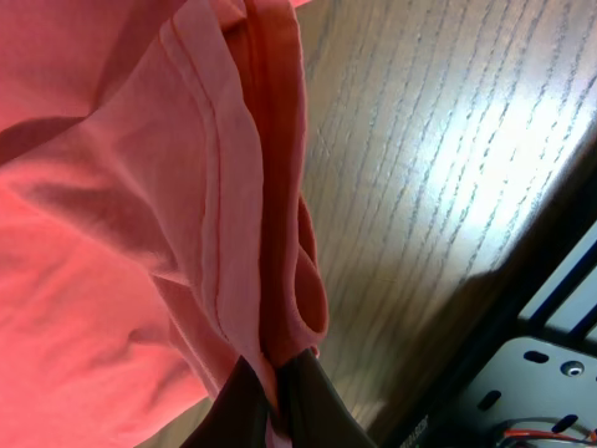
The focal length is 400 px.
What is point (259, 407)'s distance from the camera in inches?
2.53

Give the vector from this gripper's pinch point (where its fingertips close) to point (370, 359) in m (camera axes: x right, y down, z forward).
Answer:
(0.048, 0.045, 0.144)

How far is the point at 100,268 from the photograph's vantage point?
0.208m

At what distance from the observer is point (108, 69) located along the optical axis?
0.534 feet

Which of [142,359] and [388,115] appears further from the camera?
[142,359]

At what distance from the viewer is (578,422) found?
0.209m

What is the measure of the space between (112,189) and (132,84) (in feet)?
0.161

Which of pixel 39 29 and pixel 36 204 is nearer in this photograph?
pixel 39 29

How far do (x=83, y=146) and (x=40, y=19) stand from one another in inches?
2.04

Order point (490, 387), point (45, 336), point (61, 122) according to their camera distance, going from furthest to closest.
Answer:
1. point (45, 336)
2. point (490, 387)
3. point (61, 122)

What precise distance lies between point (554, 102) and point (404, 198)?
67 millimetres

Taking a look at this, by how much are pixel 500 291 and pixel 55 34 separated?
23.5 cm

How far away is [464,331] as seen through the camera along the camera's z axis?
8.76 inches

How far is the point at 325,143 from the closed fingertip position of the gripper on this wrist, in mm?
108

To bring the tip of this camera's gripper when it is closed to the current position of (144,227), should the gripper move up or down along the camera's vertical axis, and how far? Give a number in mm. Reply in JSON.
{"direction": "up", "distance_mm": 33}

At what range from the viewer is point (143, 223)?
0.178 metres

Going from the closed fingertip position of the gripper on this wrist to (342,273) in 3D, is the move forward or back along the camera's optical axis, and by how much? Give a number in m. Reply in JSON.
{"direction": "forward", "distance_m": 0.115}

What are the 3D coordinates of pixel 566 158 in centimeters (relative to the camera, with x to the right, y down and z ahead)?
(10.9, -2.7, 17.1)

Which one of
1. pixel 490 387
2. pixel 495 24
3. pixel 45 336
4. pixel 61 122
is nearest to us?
pixel 495 24

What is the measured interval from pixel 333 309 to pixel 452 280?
0.205 feet

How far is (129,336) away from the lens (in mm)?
230

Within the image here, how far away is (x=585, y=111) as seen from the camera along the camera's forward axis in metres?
0.161

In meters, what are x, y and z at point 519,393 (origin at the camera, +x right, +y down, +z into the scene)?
(0.107, 0.083, 0.202)

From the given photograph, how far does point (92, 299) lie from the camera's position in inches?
8.57

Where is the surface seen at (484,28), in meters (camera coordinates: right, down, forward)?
(0.067, -0.071, 0.149)
